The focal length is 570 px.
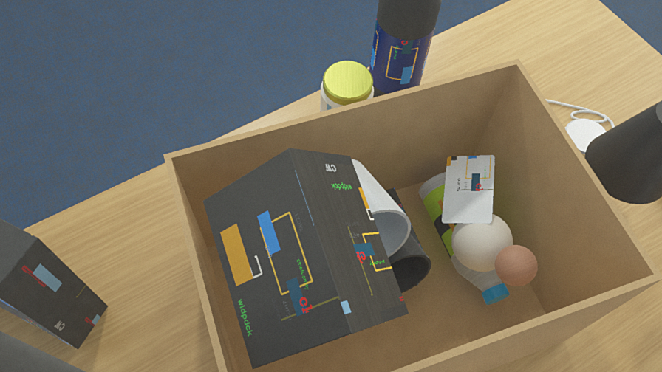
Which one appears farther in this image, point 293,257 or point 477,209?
point 477,209

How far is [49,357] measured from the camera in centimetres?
26.7

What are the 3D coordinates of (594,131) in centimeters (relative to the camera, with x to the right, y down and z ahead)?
(33.1, -6.8, 72.0)

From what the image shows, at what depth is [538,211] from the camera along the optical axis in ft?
2.132

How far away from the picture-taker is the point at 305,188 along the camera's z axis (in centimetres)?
43.4

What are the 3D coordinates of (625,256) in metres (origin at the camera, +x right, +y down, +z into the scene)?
(0.270, 0.065, 0.527)

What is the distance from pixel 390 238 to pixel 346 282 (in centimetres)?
15.4

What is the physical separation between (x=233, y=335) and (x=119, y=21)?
1407 mm

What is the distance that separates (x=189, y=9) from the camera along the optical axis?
1.809 meters

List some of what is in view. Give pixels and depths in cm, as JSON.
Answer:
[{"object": "card", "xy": [468, 190], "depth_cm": 64.5}, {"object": "ball", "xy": [516, 265], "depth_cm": 58.0}, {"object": "box", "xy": [301, 255], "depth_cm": 43.0}]

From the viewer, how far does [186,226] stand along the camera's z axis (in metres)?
0.504

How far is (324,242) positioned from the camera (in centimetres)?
42.4

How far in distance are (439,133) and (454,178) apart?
60 mm

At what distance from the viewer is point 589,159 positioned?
59.5 cm

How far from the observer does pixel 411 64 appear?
75.5 cm

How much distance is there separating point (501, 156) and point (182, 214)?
390 mm

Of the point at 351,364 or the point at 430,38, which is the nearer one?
the point at 351,364

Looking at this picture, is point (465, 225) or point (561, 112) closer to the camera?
point (465, 225)
